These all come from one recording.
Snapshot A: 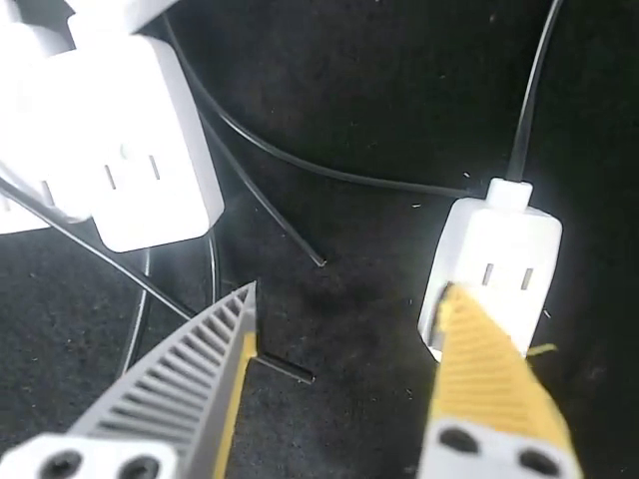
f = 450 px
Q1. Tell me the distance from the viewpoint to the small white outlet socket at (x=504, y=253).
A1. About 13.0 cm.

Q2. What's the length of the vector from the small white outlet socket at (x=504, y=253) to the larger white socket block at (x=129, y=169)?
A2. That's roughly 10.4 cm.

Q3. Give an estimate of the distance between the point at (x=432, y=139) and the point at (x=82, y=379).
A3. Roughly 14.6 cm in a straight line.

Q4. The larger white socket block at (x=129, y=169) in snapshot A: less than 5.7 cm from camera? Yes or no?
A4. No.

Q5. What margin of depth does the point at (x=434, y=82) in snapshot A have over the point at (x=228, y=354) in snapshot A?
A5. I'd say 3.1 cm.

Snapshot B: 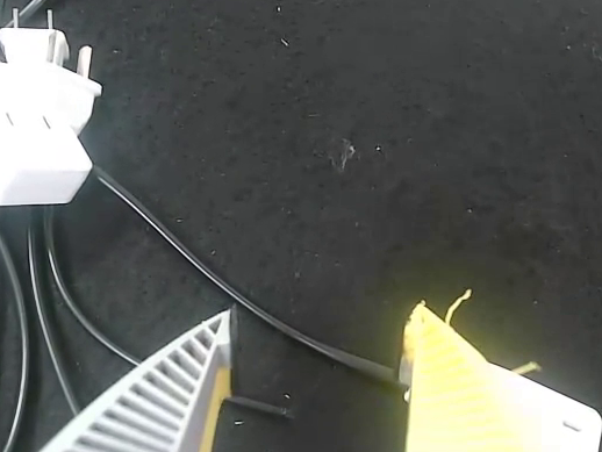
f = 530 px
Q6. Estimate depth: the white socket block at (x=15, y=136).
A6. Its depth is about 16.2 cm.

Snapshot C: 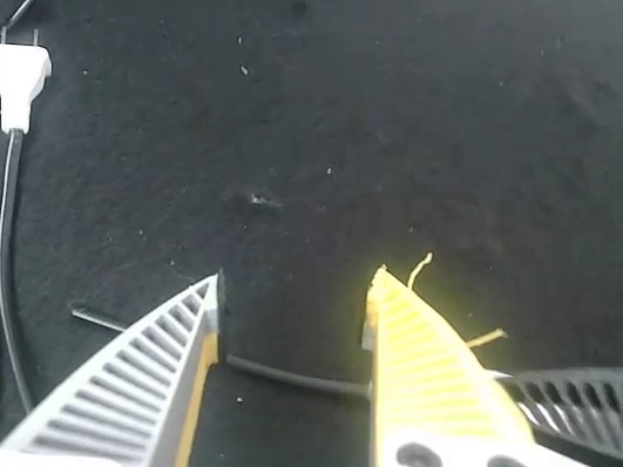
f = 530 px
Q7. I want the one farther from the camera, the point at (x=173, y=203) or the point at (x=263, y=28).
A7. The point at (x=263, y=28) lies farther out.

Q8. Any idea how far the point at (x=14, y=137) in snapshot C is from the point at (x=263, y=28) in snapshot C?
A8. Best guess: 14.5 cm.

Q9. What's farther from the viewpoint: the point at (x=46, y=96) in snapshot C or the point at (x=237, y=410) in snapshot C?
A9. I think the point at (x=46, y=96) in snapshot C.

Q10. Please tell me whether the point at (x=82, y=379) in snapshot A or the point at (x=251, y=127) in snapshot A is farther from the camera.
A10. The point at (x=82, y=379) in snapshot A lies farther out.

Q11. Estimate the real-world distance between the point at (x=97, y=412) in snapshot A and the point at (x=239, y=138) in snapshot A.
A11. approx 8.3 cm

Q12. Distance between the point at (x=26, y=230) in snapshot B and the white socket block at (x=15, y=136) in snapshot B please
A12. Looks like 3.6 cm.

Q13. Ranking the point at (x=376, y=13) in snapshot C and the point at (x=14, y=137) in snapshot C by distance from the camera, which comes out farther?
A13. The point at (x=376, y=13) in snapshot C is farther.

